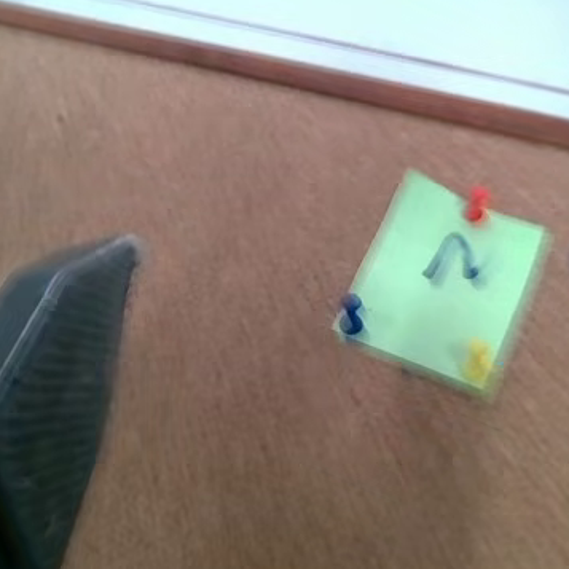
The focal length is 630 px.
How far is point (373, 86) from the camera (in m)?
0.287
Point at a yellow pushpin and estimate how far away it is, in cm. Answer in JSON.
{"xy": [478, 362], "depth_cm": 19.2}
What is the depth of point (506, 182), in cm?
24.5
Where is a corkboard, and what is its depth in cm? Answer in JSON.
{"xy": [279, 474], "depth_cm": 17.2}
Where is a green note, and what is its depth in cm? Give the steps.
Location: (424, 322)
Edges: (369, 250), (518, 315)
Span in the image = sqrt((518 - 369)**2 + (315 - 250)**2) = 163 px
Physical span ~ 5.4 cm
Distance = focal length * physical span / span in the image = 630 * 5.4 / 163 = 20.9 cm
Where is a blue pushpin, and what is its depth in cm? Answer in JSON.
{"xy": [351, 325], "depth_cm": 20.2}
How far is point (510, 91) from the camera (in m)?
0.295
